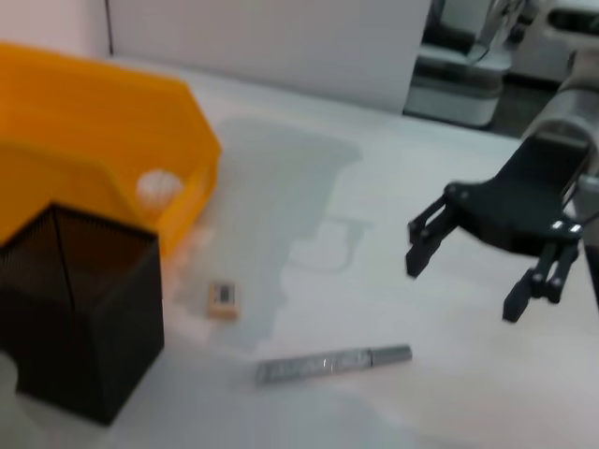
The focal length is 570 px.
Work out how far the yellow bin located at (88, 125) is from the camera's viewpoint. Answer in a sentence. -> From where the picture was taken, the yellow bin located at (88, 125) is about 51.4 cm away.
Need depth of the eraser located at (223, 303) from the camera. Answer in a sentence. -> Seen from the camera, the eraser located at (223, 303) lies at a depth of 43.1 cm.
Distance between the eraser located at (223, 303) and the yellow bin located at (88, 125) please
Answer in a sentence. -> The Euclidean distance from the eraser located at (223, 303) to the yellow bin located at (88, 125) measures 21.5 cm.
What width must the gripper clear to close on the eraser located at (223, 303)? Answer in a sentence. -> A grasp on the eraser located at (223, 303) requires a jaw opening of about 2.2 cm.
